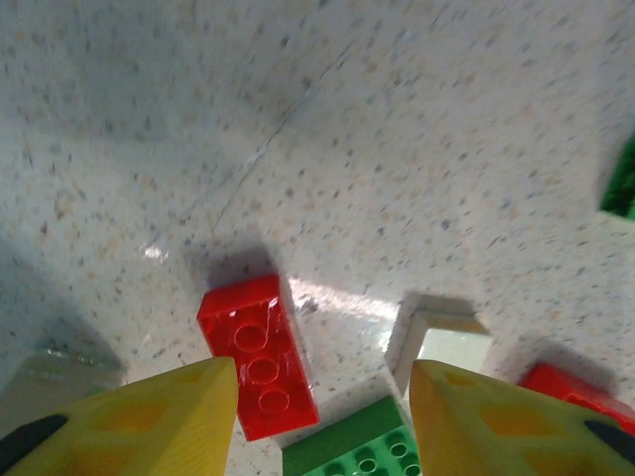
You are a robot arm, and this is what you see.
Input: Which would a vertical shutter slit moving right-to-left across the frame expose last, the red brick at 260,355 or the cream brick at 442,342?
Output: the red brick
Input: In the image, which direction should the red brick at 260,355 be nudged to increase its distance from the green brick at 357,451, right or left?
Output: left
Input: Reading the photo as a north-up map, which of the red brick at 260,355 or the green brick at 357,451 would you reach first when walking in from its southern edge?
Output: the green brick
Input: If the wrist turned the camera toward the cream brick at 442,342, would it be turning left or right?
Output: right
